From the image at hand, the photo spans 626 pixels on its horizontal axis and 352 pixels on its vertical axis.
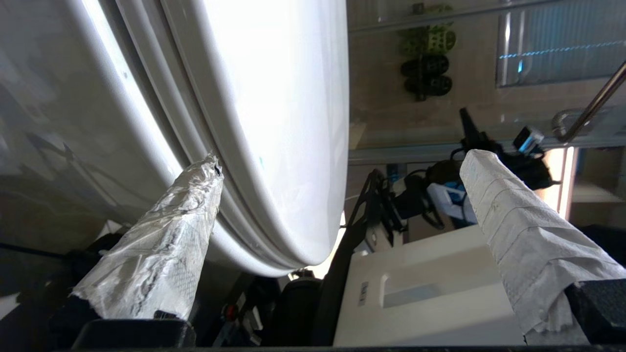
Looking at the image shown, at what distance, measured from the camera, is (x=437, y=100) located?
139.6 centimetres

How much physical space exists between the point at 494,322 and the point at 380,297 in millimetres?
125

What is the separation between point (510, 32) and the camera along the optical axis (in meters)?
1.276

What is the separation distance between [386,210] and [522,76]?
109.7 centimetres

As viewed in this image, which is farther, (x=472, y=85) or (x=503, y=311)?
(x=472, y=85)

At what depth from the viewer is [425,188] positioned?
2.020 ft

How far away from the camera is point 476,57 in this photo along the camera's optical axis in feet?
4.275

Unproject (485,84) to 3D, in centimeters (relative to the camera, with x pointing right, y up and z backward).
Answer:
(71.5, 40.4, -132.8)

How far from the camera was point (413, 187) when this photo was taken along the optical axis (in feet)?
2.066

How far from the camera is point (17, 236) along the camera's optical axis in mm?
431

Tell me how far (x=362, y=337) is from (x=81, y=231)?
18.84 inches

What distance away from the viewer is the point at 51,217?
47.4 cm

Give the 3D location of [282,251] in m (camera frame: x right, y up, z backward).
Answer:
(-0.025, -0.053, -0.240)

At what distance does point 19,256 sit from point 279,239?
1.442 ft

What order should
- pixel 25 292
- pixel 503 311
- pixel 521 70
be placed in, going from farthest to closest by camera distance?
1. pixel 521 70
2. pixel 25 292
3. pixel 503 311

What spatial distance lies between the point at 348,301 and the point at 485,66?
1.282 meters

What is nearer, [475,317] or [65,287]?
[475,317]

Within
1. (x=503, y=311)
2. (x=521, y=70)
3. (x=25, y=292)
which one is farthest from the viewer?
(x=521, y=70)

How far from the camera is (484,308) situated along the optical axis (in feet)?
1.036

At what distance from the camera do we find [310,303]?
46.9 centimetres

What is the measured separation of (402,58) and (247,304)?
120.7cm

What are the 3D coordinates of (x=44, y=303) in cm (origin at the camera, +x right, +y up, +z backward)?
(-39.3, -17.8, -45.7)

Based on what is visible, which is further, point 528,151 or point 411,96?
point 411,96
